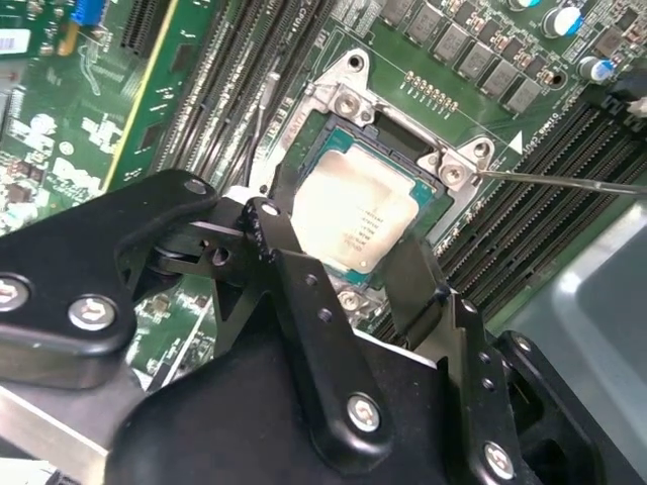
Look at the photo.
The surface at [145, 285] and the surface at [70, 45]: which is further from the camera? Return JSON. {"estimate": "surface at [70, 45]"}
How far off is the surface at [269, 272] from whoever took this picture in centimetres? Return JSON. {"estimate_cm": 9}
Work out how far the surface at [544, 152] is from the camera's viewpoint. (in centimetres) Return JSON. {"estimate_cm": 15}
